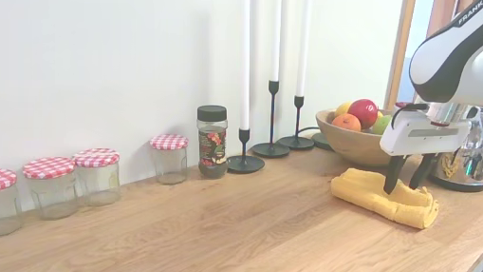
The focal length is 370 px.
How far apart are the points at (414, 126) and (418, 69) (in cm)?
14.2
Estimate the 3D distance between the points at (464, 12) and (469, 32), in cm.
3.2
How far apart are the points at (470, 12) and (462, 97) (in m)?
0.116
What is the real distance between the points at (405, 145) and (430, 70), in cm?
18.4
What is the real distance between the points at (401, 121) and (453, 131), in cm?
14.8
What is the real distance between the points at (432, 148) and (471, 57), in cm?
25.8
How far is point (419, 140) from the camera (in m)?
0.690
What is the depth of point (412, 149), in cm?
69.5
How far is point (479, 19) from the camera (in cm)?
46.0
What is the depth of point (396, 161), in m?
0.726
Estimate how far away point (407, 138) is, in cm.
67.1
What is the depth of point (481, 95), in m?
0.537
